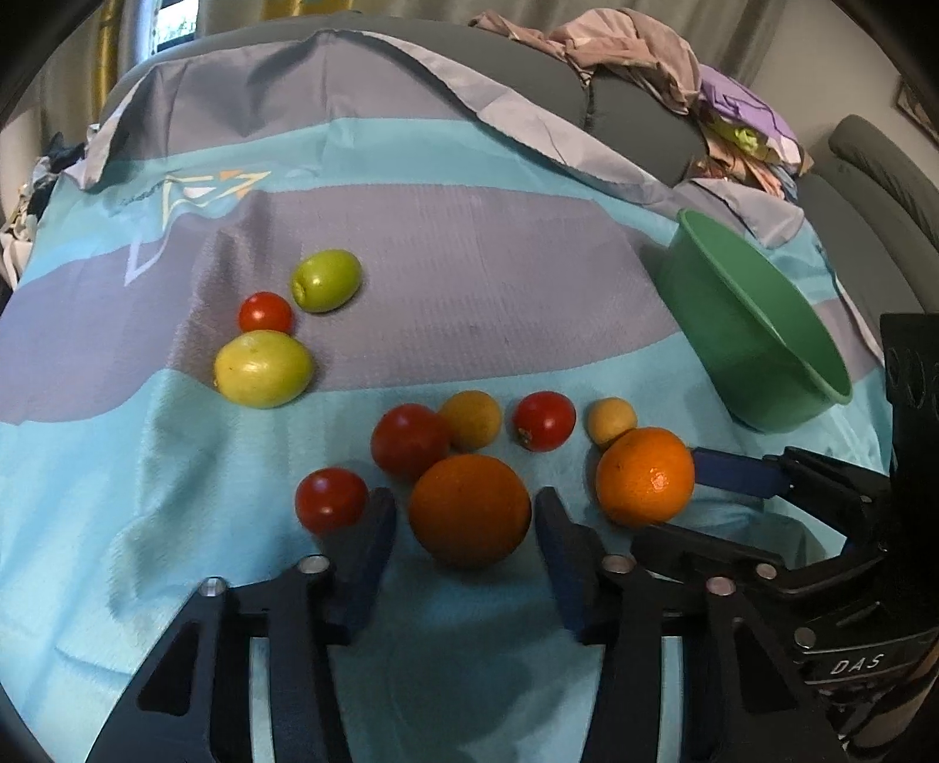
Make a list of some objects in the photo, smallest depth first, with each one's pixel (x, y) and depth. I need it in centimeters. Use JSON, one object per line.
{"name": "red cherry tomato", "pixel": [327, 500], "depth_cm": 11.5}
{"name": "small yellow fruit", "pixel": [260, 368], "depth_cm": 13.0}
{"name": "red cherry tomato", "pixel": [409, 439], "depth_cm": 13.1}
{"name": "small yellow fruit", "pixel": [473, 419], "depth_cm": 14.8}
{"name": "green plastic bowl", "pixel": [768, 355], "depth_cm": 15.0}
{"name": "red cherry tomato", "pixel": [543, 421], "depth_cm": 15.3}
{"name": "red cherry tomato", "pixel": [262, 310], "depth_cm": 15.3}
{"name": "small yellow fruit", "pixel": [608, 419], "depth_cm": 16.4}

